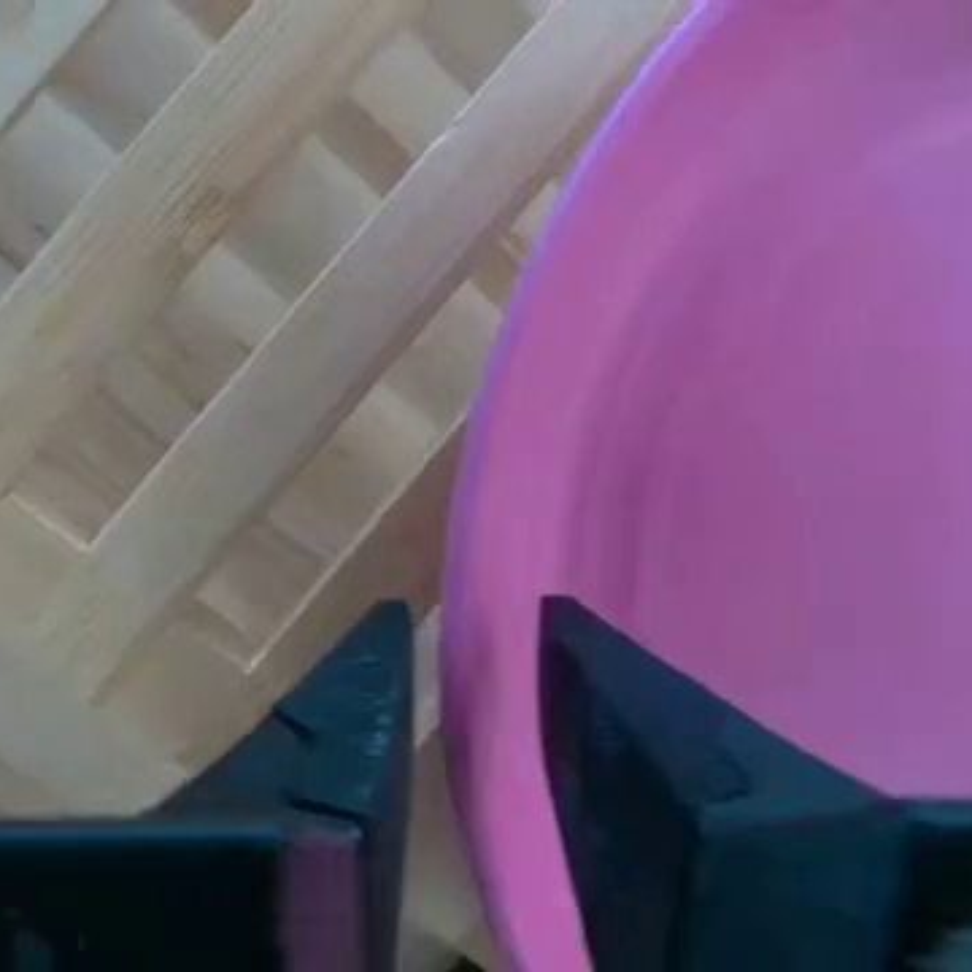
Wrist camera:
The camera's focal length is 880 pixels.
teleop check: sideways distance from claw to the pink plate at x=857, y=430? Reply in plain English.
Should be 2.2 inches to the right.
Along the approach direction, how far must the gripper still advance to reach the pink plate? Reply in plain English.
1.0 inches in the pointing direction.
vertical distance from gripper axis to the pink plate (gripper frame)? Reply in plain English.
Just 0.7 inches up.
